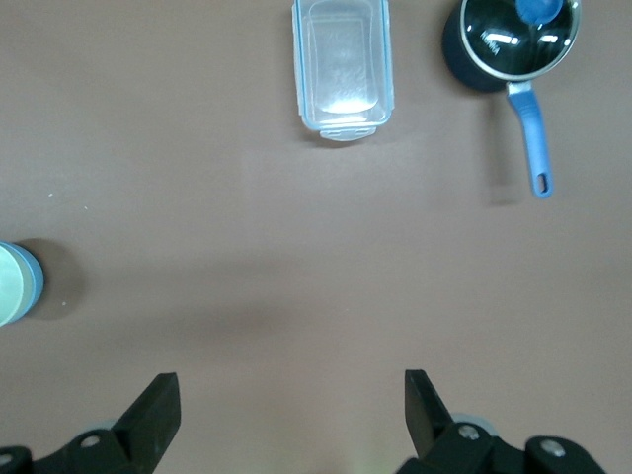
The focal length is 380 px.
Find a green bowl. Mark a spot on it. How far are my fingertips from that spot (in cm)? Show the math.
Where the fingertips would meet: at (293, 377), depth ≈ 16.4 cm
Green bowl: at (8, 284), depth ≈ 56.2 cm
Ahead = object depth - fingertip depth = 56.2 - 16.4 = 39.8 cm
Right of the fingertips ≈ -45.0 cm
Down from the fingertips ≈ 0.9 cm
Total distance = sqrt(ahead^2 + right^2 + down^2) = sqrt(39.8^2 + (-45.0)^2 + 0.9^2) = 60.1 cm
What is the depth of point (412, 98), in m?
0.622
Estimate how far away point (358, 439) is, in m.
0.684
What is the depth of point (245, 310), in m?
0.650
